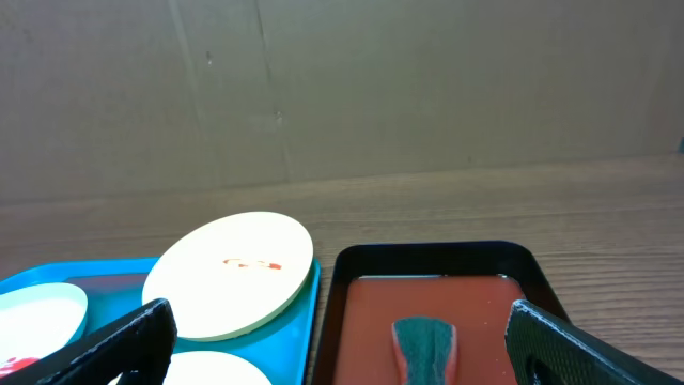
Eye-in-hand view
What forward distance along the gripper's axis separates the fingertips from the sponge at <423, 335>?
0.124 metres
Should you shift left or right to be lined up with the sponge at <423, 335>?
right
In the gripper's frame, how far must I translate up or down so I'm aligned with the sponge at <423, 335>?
down by 0.140 metres
